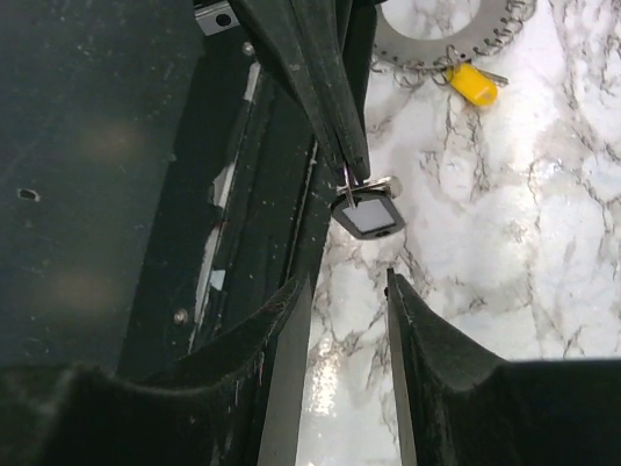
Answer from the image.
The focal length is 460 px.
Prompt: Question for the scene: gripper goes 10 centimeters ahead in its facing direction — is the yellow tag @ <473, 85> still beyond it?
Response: yes

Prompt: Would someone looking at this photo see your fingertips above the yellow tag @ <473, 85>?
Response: no

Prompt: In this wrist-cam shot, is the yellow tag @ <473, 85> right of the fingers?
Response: yes

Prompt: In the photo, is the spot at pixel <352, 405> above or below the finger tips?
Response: below

